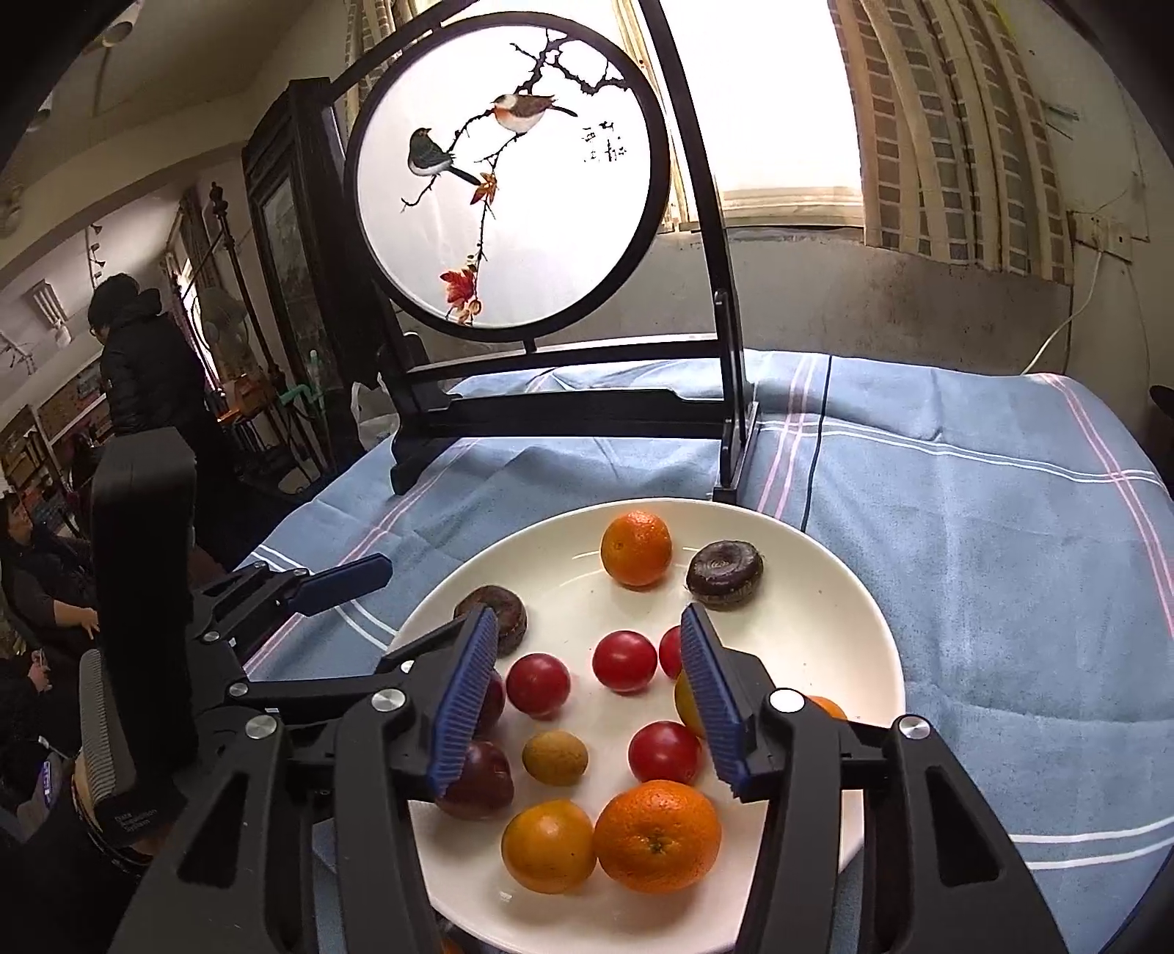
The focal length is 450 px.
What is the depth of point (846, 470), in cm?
31.3
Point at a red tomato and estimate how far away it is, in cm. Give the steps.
Location: (625, 657)
Opposite edges: (597, 645), (652, 677)
Size in the image = √((652 - 597)² + (677 - 645)²) = 64 px
Actual size ≈ 3.0 cm
Distance from the camera = focal length × actual size / size in the image = 450 × 3.0 / 64 = 21.1 cm
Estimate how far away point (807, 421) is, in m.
0.379
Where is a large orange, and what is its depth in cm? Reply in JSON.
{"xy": [658, 836], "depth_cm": 11.6}
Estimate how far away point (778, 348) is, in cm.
92.8
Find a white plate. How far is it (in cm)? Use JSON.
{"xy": [813, 621], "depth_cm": 20.5}
